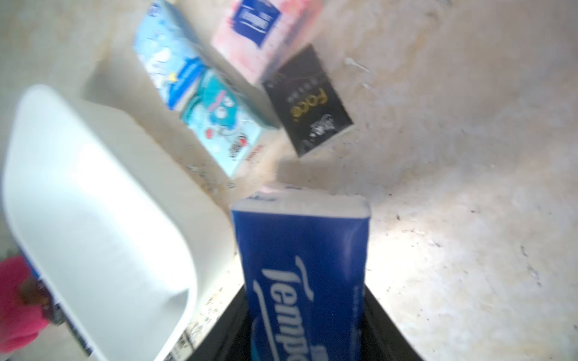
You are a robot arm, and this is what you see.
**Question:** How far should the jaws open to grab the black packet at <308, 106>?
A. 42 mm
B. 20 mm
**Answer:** A

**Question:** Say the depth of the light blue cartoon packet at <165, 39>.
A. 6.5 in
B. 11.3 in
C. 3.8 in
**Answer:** A

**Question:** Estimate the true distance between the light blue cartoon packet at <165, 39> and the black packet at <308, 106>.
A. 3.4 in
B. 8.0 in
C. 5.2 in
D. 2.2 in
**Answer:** C

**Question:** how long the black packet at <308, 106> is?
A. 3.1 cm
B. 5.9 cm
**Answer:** B

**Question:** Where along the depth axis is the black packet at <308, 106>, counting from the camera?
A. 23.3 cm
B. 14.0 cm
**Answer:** B

